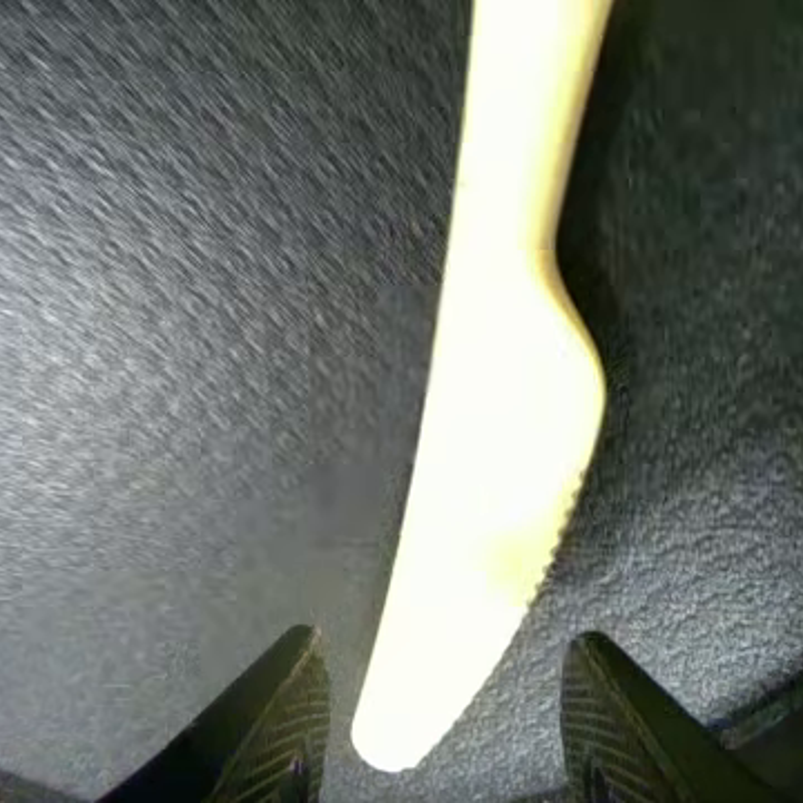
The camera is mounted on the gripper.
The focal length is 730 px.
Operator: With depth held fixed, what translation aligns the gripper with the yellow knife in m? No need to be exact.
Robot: 0.01 to the right; 0.03 up
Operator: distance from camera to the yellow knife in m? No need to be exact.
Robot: 0.10
